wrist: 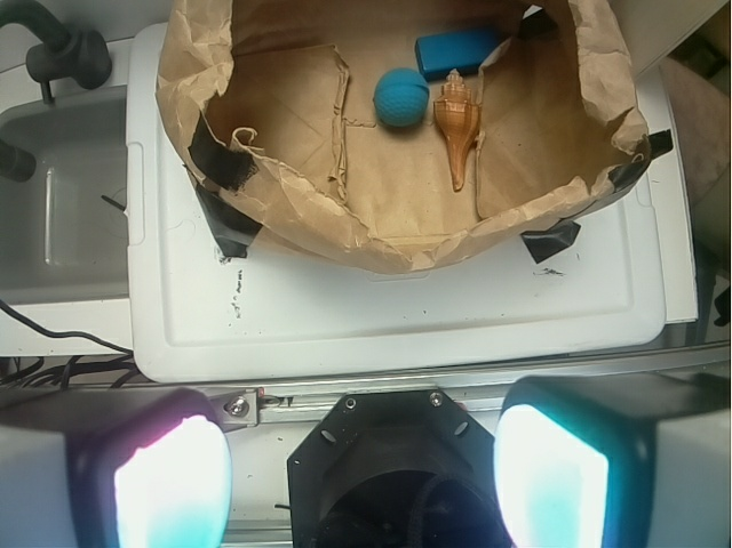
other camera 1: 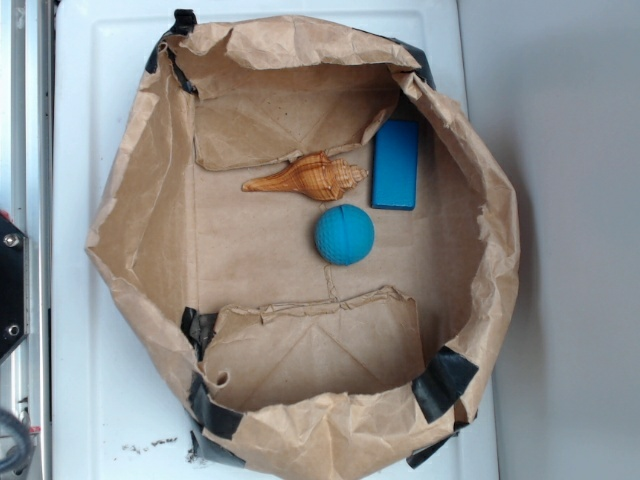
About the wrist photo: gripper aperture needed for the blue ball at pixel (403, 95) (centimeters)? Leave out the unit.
3.9
